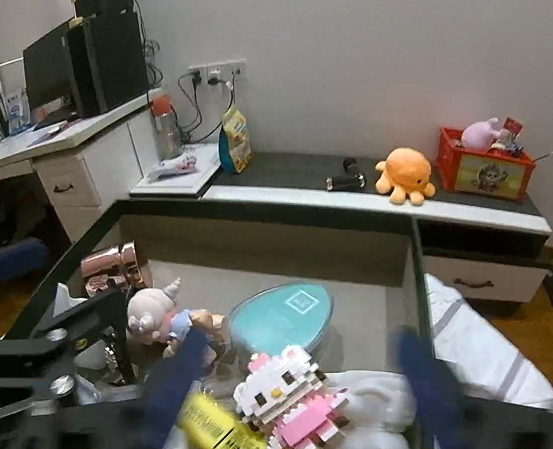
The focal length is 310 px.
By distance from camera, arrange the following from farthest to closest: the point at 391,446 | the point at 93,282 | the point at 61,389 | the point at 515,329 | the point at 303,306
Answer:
the point at 515,329 > the point at 93,282 > the point at 303,306 > the point at 391,446 > the point at 61,389

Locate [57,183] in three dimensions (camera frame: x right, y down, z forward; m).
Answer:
(-0.759, -0.159, 0.877)

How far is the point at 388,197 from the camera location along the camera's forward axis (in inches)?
34.72

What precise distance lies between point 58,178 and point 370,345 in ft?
3.528

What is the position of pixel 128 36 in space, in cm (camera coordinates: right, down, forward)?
(-56.3, -71.0, 91.4)

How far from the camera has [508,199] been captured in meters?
0.842

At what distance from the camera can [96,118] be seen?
88.1cm

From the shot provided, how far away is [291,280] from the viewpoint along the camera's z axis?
0.813ft

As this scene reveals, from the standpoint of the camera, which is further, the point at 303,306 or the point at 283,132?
the point at 283,132

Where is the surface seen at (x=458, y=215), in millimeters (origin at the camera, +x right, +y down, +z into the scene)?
(524, -34, 791)

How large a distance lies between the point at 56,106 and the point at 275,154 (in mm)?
1209

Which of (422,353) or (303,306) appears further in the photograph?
(303,306)

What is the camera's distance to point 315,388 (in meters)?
0.119

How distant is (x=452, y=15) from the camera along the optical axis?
736 mm

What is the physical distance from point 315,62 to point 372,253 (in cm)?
95.1

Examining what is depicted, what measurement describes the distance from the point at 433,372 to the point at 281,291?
127 mm

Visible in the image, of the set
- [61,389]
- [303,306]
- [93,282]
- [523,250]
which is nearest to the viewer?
[61,389]

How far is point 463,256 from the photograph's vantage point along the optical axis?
82.0cm

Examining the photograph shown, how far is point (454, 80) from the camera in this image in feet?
2.847

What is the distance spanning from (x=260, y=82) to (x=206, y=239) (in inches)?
38.03

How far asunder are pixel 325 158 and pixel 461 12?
75.5cm

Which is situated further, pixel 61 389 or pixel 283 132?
pixel 283 132

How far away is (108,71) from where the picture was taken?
88.8cm
